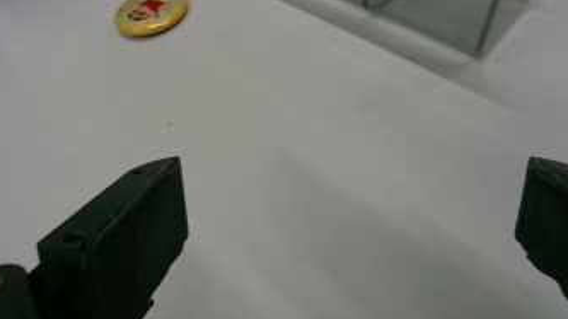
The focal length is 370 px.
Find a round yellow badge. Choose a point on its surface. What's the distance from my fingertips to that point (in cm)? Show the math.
Where the fingertips would meet: pixel (346, 168), depth ≈ 11.2 cm
Round yellow badge: pixel (152, 11), depth ≈ 21.5 cm
Forward = object depth - fingertip depth = 21.5 - 11.2 = 10.3 cm
Right of the fingertips ≈ -10.4 cm
Down from the fingertips ≈ -8.5 cm
Straight-line distance = sqrt(forward^2 + right^2 + down^2) = sqrt(10.3^2 + (-10.4)^2 + (-8.5)^2) = 16.9 cm
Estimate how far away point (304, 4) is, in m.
0.21
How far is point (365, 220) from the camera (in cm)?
13.7
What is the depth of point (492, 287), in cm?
11.9
